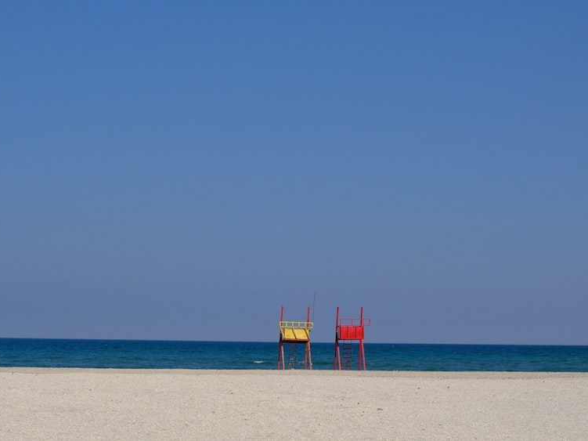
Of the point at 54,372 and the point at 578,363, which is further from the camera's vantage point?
the point at 578,363

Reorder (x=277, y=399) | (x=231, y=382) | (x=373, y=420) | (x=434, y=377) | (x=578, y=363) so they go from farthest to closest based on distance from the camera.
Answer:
(x=578, y=363) → (x=434, y=377) → (x=231, y=382) → (x=277, y=399) → (x=373, y=420)

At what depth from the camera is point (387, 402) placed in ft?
67.7

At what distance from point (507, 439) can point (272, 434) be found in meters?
4.45

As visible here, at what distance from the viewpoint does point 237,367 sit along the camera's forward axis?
200ft

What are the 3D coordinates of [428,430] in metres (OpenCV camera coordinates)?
(2.70, 4.21, 15.80)

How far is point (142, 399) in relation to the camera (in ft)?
66.9

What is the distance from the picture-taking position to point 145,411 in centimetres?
1786

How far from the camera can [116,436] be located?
47.2 ft

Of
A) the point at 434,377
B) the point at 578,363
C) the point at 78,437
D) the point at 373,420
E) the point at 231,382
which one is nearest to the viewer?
the point at 78,437

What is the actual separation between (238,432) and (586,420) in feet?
26.1

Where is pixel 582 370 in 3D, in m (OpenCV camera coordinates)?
(22.61, 11.73, 62.10)

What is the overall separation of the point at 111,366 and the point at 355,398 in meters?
45.1

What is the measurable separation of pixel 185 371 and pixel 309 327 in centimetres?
1408

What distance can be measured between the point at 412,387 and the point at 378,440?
11125 mm

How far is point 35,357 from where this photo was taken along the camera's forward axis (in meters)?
77.7

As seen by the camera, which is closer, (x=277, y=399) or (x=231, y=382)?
(x=277, y=399)

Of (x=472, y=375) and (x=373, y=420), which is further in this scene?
(x=472, y=375)

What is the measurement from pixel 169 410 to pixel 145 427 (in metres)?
2.70

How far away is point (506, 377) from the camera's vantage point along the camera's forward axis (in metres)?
32.0

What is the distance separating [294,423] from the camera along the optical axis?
16.4m

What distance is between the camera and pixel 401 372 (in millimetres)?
35939

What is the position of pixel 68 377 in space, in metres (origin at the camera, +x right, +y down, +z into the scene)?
(-7.86, 5.47, 27.01)
